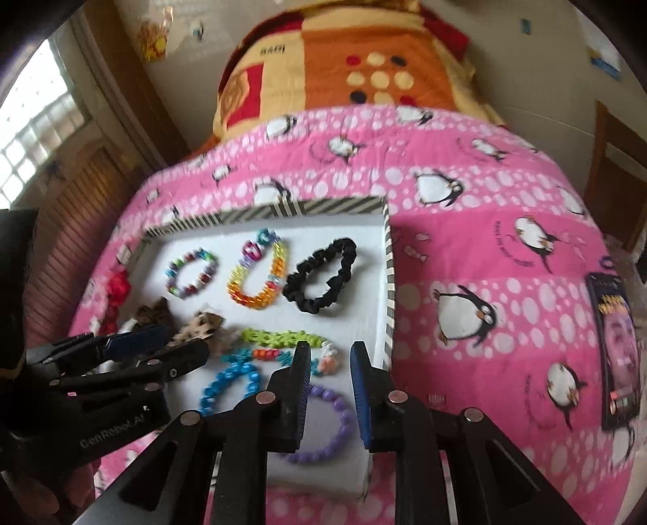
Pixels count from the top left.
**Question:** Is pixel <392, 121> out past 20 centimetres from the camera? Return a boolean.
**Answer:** True

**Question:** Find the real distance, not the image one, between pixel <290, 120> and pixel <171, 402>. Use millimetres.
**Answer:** Approx. 387 millimetres.

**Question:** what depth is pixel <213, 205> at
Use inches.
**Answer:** Approx. 12.1 inches.

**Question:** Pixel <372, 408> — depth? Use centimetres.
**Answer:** Approx. 7.4 centimetres.

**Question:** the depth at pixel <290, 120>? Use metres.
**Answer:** Approx. 0.308 metres.

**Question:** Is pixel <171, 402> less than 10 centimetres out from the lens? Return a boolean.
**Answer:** False

